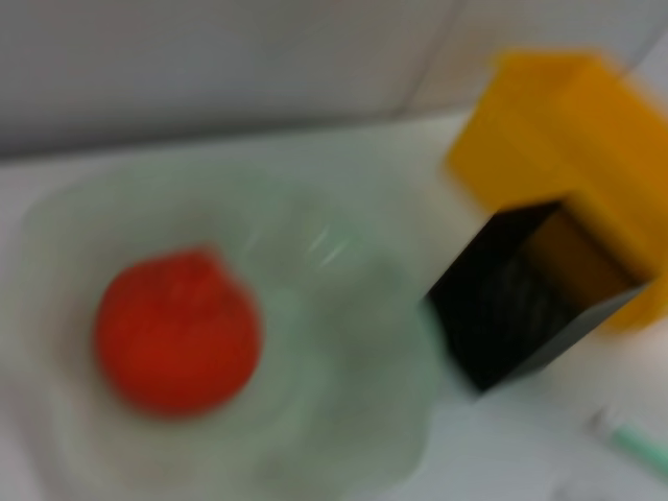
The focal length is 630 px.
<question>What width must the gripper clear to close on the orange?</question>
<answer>approximately 3.0 inches</answer>
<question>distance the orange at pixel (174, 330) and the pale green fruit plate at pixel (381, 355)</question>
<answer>approximately 5.1 inches</answer>
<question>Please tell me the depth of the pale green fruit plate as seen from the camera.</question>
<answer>approximately 14.2 inches</answer>
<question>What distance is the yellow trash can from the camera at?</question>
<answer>approximately 17.9 inches</answer>
